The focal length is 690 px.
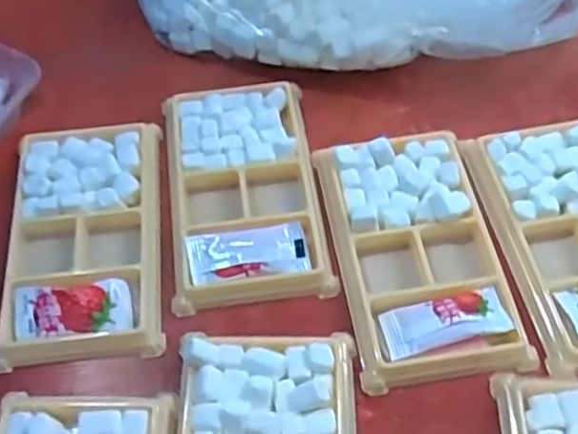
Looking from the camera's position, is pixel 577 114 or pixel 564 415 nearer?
pixel 564 415

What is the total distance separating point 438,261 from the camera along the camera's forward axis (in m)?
0.349

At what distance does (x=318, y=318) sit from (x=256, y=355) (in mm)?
40

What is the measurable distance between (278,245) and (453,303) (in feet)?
0.289

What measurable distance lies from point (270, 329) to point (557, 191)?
161 millimetres

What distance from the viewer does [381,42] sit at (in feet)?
1.273

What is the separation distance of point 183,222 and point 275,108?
8.6 centimetres

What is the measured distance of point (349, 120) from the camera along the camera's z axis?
396 mm

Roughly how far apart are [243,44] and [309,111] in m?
0.057

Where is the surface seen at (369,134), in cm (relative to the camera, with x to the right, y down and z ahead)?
(4.6, -4.7, 39.2)

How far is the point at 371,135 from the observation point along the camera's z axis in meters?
0.392

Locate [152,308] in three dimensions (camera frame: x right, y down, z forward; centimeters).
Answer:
(-6.5, 4.4, 33.0)

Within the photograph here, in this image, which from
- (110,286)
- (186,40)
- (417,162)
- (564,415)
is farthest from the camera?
(186,40)

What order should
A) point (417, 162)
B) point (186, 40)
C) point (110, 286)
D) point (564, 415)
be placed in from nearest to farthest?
point (564, 415)
point (110, 286)
point (417, 162)
point (186, 40)

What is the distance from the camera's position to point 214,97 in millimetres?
393

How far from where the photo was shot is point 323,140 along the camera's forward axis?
39.2 centimetres

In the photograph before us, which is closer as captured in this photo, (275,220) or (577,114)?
(275,220)

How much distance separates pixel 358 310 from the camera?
32.6 cm

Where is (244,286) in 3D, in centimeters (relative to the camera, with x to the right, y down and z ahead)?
(-2.2, 3.4, 33.5)

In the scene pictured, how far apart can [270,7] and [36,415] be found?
248 millimetres

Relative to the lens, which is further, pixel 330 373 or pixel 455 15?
pixel 455 15

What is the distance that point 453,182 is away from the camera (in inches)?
14.09

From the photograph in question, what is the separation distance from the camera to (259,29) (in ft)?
1.303
